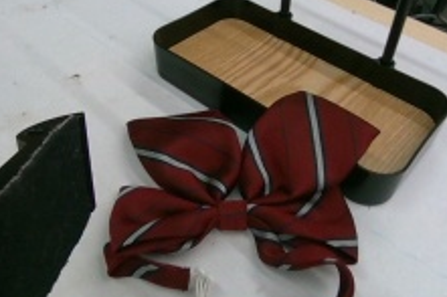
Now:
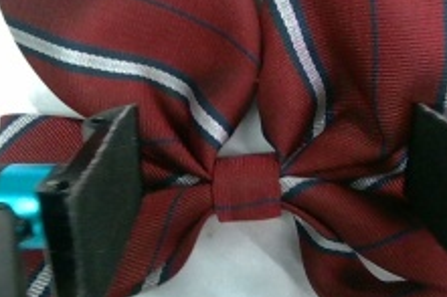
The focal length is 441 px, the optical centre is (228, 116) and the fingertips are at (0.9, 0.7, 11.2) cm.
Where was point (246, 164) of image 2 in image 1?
[234, 201]
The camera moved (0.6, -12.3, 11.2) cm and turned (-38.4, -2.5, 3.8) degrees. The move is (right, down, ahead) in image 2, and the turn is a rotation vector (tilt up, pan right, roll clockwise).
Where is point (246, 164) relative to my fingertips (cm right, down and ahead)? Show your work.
Same point in image 1: (234, 201)
Lens distortion: small
Corrected for the turn = (234, 201) rotated by (38.4, 2.5, -3.8) degrees = (251, -115)
Disparity in y = -115 - 164 = -279 px
Pixels from centre = -115 - 116 = -231 px
Depth = (focal length × move down - pixels from centre × move ahead) / disparity = (441 × (-12.3) - (-231) × 11.2) / (-279) = (-5424.3 - (-2587.2)) / (-279) = -2837.1 / (-279) = 10.2 cm
Right of the camera = (x - centre x) × depth / focal length = (246 - 228) × 10.2 / 441 = 0.4 cm
Down from the camera = (y - centre y) × depth / focal length = (164 - 116) × 10.2 / 441 = 1.1 cm
From the fingertips = (right, down, depth) - fingertips = (0.4, 1.1, 10.2) - (0.9, 0.7, 11.2) = (-0.5, 0.4, -1.0) cm
Would closing now pinch that exact spot? yes
